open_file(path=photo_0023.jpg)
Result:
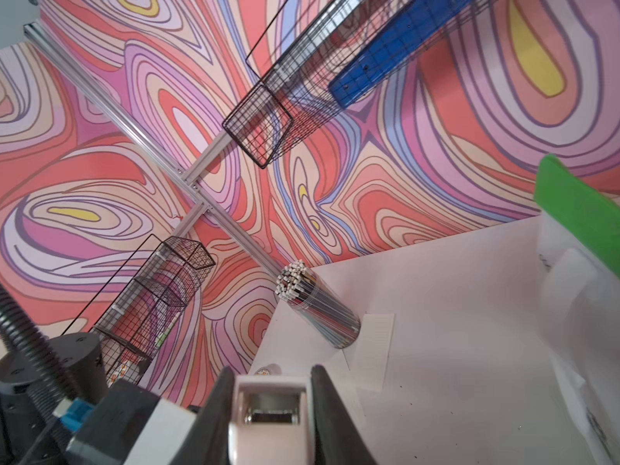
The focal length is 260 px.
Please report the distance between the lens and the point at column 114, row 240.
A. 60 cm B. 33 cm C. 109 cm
A
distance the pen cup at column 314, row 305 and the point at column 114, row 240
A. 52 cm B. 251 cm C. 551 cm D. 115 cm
A
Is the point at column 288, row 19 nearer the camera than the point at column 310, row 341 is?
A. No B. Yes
B
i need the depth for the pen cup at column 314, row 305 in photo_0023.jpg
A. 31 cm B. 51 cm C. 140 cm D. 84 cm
B
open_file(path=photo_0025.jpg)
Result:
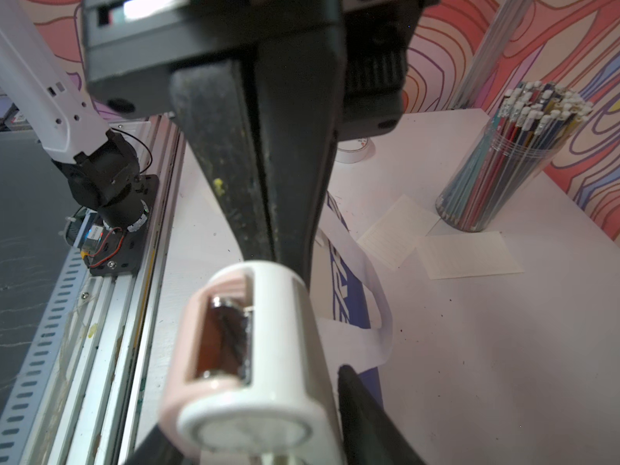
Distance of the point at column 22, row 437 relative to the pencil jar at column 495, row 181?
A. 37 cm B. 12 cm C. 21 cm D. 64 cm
D
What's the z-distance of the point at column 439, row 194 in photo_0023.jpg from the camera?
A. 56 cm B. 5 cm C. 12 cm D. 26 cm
A
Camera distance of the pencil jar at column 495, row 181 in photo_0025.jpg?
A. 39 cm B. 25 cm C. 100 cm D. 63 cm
A
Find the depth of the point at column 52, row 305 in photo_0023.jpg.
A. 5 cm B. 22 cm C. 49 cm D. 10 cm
C
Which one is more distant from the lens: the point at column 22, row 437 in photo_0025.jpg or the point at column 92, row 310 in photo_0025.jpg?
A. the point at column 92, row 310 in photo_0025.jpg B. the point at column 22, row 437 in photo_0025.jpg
A
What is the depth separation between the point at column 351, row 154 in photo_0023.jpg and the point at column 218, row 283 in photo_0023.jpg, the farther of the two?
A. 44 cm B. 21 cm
B
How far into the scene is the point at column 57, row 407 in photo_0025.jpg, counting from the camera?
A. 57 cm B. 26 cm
B
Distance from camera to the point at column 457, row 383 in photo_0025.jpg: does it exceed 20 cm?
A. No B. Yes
B
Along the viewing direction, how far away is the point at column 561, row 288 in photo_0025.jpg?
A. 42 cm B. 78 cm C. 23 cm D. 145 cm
A
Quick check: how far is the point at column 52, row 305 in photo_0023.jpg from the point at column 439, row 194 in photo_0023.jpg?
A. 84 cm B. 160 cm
A
